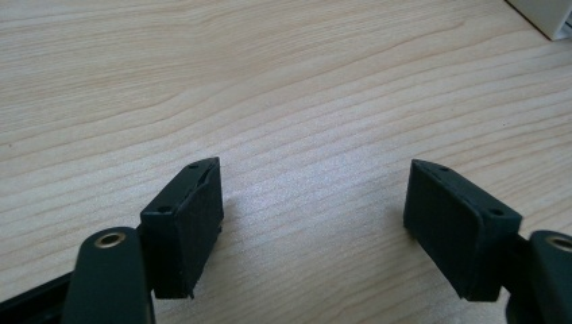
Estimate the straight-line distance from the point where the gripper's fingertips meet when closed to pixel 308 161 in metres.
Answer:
0.010

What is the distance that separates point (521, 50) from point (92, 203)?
0.702ft

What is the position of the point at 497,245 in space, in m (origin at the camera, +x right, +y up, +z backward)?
(0.043, -0.017, -0.059)

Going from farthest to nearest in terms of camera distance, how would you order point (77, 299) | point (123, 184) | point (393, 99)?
point (393, 99), point (123, 184), point (77, 299)

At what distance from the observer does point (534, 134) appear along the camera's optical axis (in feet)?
0.412

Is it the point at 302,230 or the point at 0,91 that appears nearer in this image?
the point at 302,230

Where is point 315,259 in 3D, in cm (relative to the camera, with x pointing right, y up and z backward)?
(1.0, -3.4, -10.1)

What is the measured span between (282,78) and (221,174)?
57mm

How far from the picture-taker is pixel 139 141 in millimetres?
123

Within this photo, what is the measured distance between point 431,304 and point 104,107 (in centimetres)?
15.2

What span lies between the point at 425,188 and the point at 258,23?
0.129 metres

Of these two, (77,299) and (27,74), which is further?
(27,74)

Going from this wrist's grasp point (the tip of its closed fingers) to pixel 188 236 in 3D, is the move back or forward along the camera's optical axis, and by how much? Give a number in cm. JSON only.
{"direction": "back", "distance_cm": 4.6}

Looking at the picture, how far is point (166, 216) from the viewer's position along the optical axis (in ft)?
0.202

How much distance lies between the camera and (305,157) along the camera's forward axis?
0.396 feet

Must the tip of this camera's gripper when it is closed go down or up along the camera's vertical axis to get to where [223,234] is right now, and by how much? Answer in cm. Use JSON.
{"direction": "down", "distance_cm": 1.8}

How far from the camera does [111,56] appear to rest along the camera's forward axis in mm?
148

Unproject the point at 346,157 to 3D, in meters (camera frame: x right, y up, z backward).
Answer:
(0.025, 0.002, -0.121)

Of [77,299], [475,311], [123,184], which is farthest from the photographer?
[123,184]

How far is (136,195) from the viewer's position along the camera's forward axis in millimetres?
112

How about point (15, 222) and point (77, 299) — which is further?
point (15, 222)

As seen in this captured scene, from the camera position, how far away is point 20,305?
55 mm

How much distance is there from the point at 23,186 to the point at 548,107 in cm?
22.6

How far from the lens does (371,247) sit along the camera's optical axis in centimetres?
10.2

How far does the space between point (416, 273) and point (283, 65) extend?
0.108m

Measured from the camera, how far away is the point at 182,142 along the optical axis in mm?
123

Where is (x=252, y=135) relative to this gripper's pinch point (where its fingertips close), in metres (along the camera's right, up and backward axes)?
(-0.024, 0.019, -0.012)
